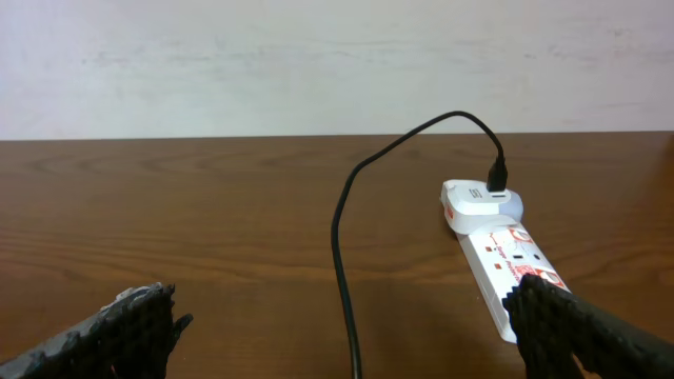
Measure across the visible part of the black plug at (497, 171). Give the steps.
Actual span ≈ 3.4 cm
Endpoints: (495, 191), (500, 157)
Span in the image = √((500 − 495)² + (191 − 157)²) = 34 px
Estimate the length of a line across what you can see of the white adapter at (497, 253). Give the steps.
Actual span ≈ 6.5 cm
Endpoints: (470, 266), (530, 238)
Span in the image = √((530 − 470)² + (266 − 238)²) = 66 px
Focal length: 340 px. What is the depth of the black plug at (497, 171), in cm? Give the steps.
Depth = focal length × actual span ÷ span in the image = 340 × 3.4 ÷ 34 = 34.0 cm
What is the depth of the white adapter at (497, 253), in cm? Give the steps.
Depth = focal length × actual span ÷ span in the image = 340 × 6.5 ÷ 66 = 33.5 cm
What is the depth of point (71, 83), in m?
0.591
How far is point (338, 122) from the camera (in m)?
0.612
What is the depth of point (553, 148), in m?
0.532
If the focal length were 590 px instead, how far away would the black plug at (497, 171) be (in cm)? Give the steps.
Depth = focal length × actual span ÷ span in the image = 590 × 3.4 ÷ 34 = 59.0 cm
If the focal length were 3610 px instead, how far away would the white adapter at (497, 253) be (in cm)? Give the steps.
Depth = focal length × actual span ÷ span in the image = 3610 × 6.5 ÷ 66 = 355.5 cm
